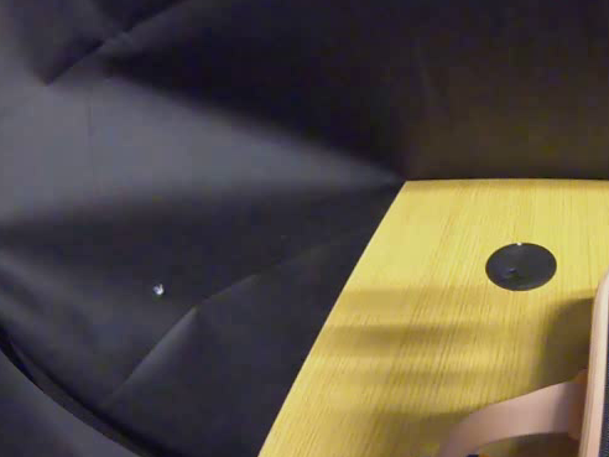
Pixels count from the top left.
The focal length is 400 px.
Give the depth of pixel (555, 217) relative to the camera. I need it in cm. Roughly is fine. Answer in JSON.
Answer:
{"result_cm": 30}
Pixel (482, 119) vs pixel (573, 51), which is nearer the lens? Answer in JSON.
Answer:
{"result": "pixel (573, 51)"}
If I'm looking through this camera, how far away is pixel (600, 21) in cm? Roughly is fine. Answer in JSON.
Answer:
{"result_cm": 17}
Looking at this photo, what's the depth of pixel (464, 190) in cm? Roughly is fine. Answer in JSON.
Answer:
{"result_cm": 38}
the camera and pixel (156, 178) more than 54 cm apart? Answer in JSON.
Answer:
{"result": false}
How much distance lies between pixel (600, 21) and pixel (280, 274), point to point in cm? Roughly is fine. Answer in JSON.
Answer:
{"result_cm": 40}
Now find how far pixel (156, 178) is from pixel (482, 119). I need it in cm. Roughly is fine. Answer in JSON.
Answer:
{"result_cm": 30}
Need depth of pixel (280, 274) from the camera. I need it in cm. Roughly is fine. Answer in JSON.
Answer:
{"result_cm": 45}
